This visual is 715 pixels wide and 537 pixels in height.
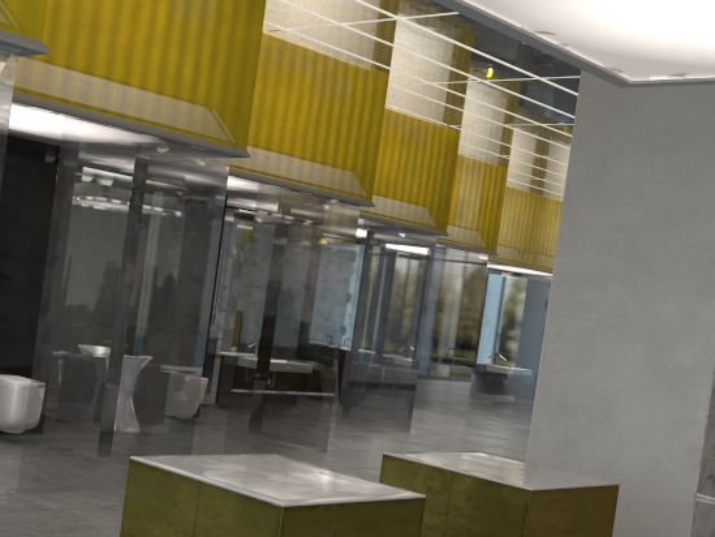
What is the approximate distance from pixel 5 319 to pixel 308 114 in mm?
5330

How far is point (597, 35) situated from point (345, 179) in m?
9.99

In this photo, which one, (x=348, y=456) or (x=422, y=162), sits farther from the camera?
(x=422, y=162)

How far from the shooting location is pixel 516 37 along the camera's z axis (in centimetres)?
750

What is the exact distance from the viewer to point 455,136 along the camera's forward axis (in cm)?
2273

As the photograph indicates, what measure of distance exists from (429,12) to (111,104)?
14.9 ft

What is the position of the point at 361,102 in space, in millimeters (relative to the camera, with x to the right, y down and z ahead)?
(13, -2485, 17449)

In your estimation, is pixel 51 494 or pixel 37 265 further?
pixel 37 265

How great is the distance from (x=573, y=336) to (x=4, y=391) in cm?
657

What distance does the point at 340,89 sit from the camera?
1700 centimetres

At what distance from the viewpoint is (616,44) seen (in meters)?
7.64

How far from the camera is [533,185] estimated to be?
3082 centimetres

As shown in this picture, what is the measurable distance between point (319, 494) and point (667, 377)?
5.58m

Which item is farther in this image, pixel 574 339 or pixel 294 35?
pixel 294 35

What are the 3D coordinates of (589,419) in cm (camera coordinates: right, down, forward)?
(218, 150, 1214)

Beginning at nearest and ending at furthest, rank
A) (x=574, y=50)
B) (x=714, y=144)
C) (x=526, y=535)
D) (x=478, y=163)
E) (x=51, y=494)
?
(x=574, y=50) → (x=526, y=535) → (x=51, y=494) → (x=714, y=144) → (x=478, y=163)

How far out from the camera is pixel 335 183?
56.1ft

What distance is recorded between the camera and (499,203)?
27.6 metres

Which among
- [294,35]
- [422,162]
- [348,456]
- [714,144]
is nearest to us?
[714,144]

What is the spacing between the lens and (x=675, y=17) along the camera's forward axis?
692 centimetres

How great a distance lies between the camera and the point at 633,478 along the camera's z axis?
11.8 m

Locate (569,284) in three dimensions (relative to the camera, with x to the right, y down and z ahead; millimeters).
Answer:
(2040, 175, 12387)

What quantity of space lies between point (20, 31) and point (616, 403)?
713 cm
